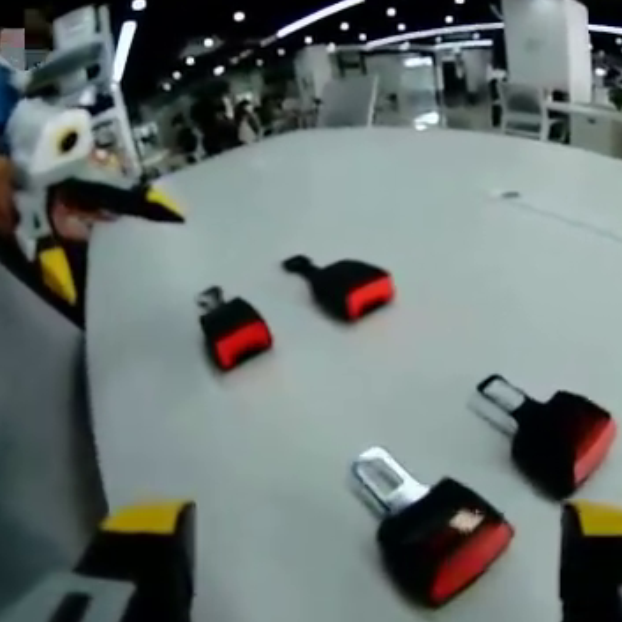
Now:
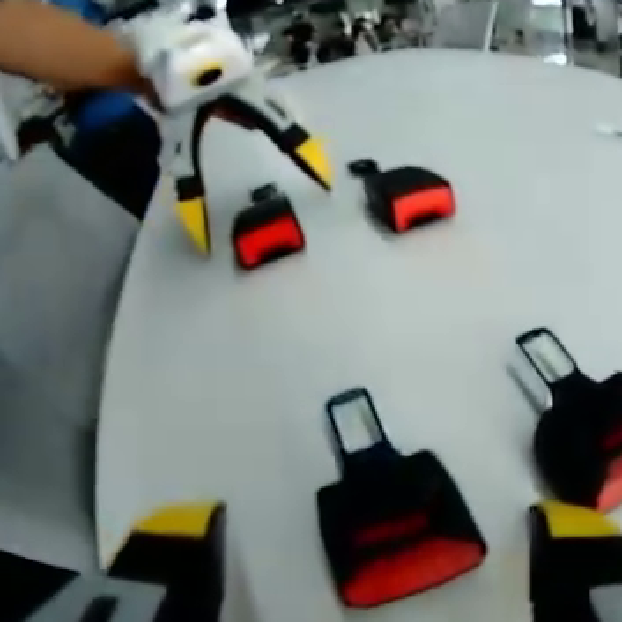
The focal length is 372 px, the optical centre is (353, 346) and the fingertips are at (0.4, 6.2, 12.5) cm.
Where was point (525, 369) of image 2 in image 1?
[487, 407]
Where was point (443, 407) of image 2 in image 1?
[432, 450]
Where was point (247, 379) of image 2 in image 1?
[263, 465]
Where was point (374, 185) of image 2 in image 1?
[318, 282]
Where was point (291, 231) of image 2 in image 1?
[260, 331]
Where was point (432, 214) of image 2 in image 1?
[378, 301]
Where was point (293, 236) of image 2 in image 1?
[262, 336]
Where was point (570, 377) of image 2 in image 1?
[524, 405]
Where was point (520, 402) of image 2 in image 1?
[490, 432]
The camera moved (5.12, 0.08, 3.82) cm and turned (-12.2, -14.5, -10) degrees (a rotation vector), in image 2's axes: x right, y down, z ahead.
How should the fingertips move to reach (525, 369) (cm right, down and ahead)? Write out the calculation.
Same point in image 1: (487, 407)
Lens distortion: too large to triangulate
Depth by eye ≈ 16.2 cm
Right of the camera ≈ 8.1 cm
Down from the camera ≈ 1.1 cm
From the fingertips = (right, down, depth) − fingertips = (8.1, 1.1, 16.2) − (0.4, 6.2, 12.5) = (7.7, -5.1, 3.7) cm
Between the fingers? no
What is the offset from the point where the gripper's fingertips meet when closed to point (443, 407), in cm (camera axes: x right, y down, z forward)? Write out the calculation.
Same point in image 1: (432, 450)
Lens distortion: small
With the camera's turn undone = (432, 450) rotated by (12.2, 14.5, 10) degrees = (519, 394)
Parallax in x = 519 − 443 = 76 px
Pixels from centre = 519 − 353 = 166 px
Depth = (focal length × move right − pixels from centre × move ahead) / parallax = (372 × 5.12 − 166 × 3.82) / 76 = (1904.64 − 634.12) / 76 = 1270.52 / 76 = 16.7 cm
Right of the camera = (x − centre x) × depth / focal length = (443 − 353) × 16.7 / 372 = 4.0 cm
Down from the camera = (y − centre y) × depth / focal length = (407 − 346) × 16.7 / 372 = 2.7 cm
From the fingertips = (right, down, depth) − fingertips = (4.0, 2.7, 16.7) − (0.4, 6.2, 12.5) = (3.6, -3.5, 4.2) cm
Between the fingers? no
